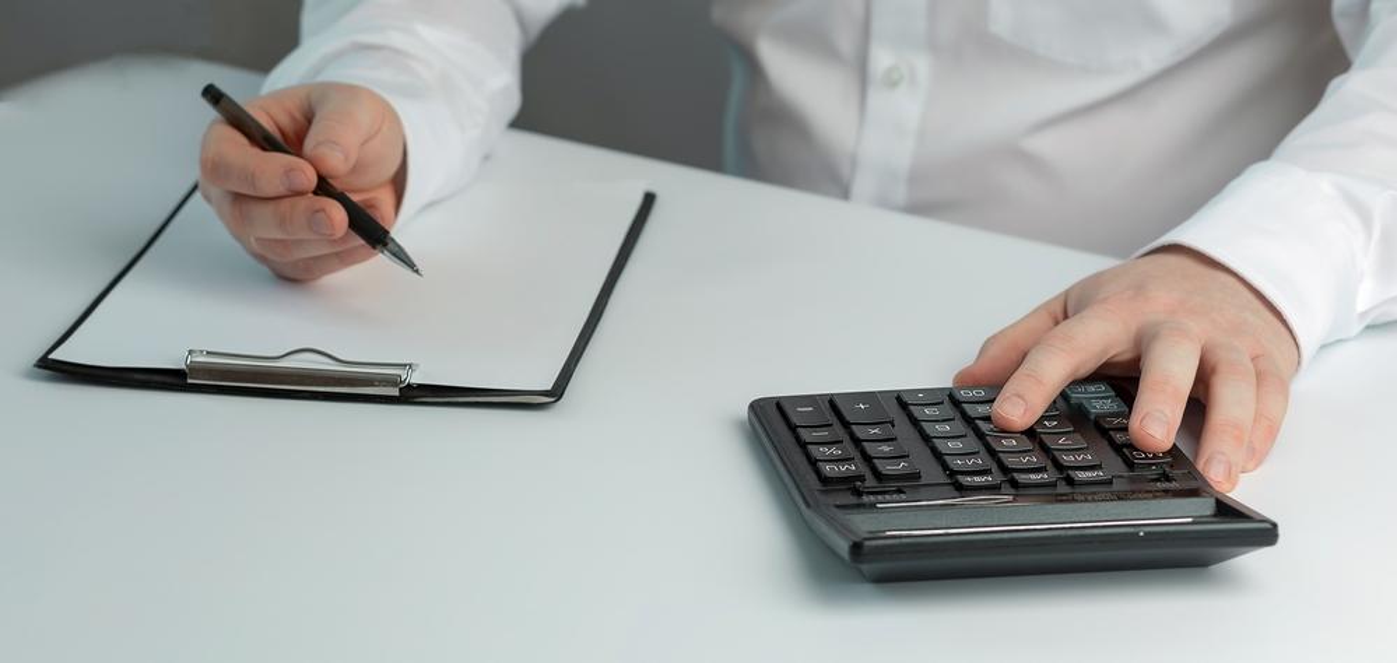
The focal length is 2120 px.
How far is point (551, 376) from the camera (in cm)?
90.0
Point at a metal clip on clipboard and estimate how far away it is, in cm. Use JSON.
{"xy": [297, 371], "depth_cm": 88.7}
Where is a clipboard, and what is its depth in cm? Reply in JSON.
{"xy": [325, 360], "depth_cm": 90.4}
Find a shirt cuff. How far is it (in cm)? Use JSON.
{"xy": [1284, 248], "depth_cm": 97.5}
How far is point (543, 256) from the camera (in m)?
1.032
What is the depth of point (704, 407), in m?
0.888
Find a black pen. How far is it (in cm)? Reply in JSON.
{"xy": [322, 183], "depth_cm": 99.5}
